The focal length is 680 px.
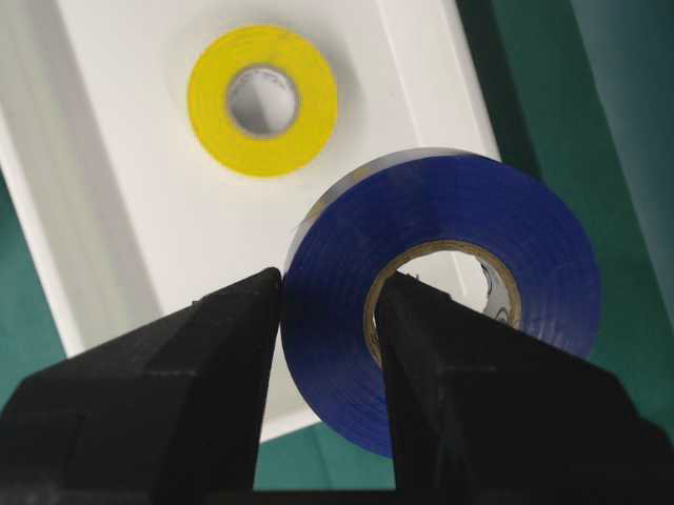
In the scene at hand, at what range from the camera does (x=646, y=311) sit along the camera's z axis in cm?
39.3

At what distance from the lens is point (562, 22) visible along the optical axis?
1.239 feet

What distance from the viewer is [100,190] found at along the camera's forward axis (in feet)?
1.138

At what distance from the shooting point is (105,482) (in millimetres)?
78

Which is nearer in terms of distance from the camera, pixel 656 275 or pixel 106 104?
pixel 106 104

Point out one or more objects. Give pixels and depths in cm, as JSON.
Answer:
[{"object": "blue tape", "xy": [442, 210], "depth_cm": 14.3}]

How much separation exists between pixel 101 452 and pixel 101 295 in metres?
0.271

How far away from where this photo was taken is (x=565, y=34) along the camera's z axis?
0.378m

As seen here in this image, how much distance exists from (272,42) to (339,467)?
0.226m

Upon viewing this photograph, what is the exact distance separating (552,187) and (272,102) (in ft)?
0.532

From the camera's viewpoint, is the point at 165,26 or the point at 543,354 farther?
the point at 165,26

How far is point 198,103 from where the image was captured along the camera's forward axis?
333 millimetres

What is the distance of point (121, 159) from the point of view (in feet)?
1.140

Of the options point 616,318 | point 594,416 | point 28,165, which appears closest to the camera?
point 594,416

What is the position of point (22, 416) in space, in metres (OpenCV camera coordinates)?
(-0.036, 0.018, 0.079)

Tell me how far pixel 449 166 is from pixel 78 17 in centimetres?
27.2

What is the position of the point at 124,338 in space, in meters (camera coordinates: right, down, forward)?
(-0.032, 0.011, 0.104)

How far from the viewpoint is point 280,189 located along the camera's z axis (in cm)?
35.9
